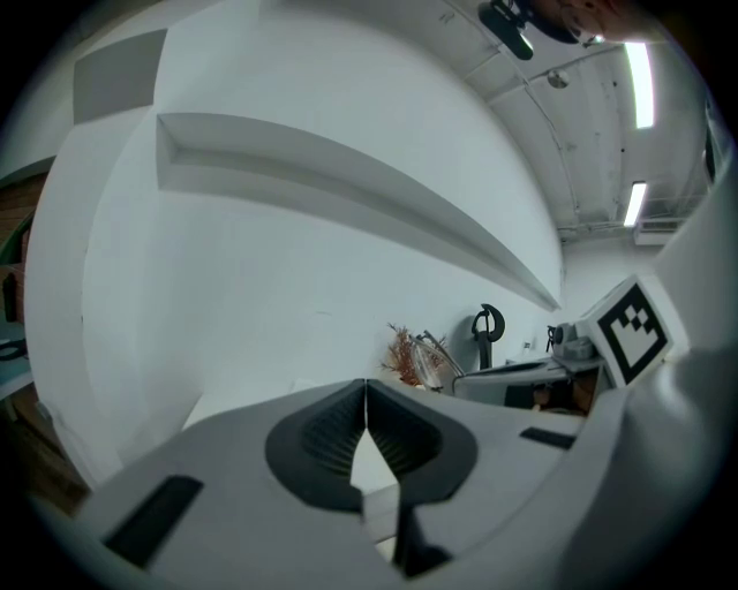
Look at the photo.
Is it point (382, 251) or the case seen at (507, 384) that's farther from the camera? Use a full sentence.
Of point (382, 251) and the case seen at (507, 384), the one farther from the camera is point (382, 251).
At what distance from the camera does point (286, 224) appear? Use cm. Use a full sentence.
Along the camera's viewing axis, point (286, 224) is 45.2 centimetres out.
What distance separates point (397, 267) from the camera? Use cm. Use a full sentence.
Point (397, 267) is at a depth of 63.3 centimetres.
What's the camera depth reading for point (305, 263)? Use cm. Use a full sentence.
As far as I can tell, point (305, 263) is 48.2 centimetres from the camera.
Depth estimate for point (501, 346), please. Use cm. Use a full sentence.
As far as I can tell, point (501, 346) is 114.1 centimetres from the camera.
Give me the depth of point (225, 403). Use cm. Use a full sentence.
The depth at point (225, 403) is 36.8 centimetres.
